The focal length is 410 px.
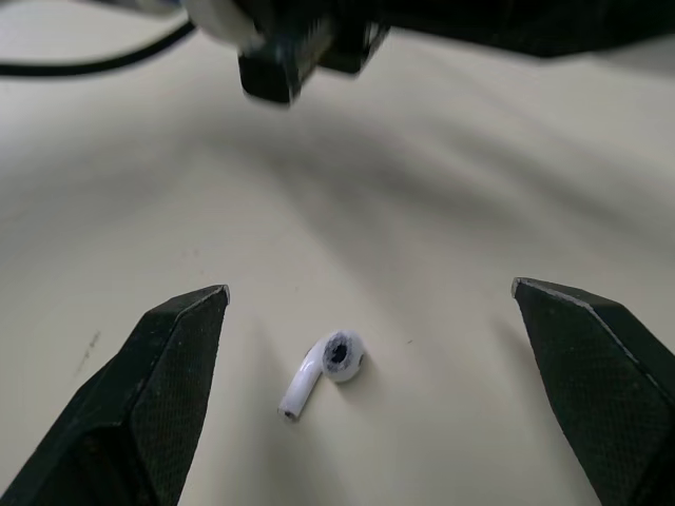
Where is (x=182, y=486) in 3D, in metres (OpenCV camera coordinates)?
(-0.028, 0.041, 0.072)

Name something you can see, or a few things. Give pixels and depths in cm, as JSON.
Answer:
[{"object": "loose earbud", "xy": [324, 369], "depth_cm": 12.3}]

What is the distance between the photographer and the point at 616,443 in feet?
0.21

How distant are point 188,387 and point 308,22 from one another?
92 mm

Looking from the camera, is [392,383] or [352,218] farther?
[352,218]

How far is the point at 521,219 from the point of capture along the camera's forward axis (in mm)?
161

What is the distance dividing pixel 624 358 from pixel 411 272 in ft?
0.28

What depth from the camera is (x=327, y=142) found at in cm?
19.8

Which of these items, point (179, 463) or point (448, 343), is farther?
point (448, 343)

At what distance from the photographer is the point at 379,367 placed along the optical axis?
0.414ft

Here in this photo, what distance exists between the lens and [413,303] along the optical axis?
0.458 ft

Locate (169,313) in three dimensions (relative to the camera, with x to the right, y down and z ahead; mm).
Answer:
(-31, 11, 76)

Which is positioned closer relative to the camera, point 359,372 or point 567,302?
point 567,302

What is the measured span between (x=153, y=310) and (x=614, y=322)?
0.08 meters

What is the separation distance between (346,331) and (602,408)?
0.07 m

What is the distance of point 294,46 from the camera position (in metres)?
0.10

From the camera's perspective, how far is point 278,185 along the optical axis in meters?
0.18

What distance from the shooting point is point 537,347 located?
92 mm
